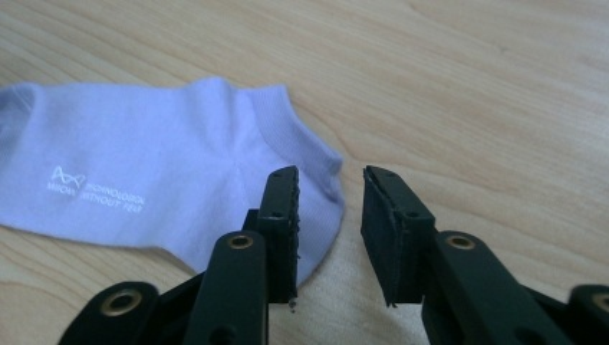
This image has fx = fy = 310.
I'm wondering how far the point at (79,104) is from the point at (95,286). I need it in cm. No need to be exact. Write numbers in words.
Nine centimetres.
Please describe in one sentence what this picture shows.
The picture shows a light purple ankle sock with small white printing lying on a pale wood-grain surface, with the two black jaws of a gripper in the foreground.
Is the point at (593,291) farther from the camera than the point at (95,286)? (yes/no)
No.
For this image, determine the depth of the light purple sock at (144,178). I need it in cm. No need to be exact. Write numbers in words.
Twelve centimetres.
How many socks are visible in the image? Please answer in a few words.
One sock.
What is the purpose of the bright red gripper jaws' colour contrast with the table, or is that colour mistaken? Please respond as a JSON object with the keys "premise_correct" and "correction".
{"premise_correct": false, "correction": "The gripper jaws are black, not bright red."}
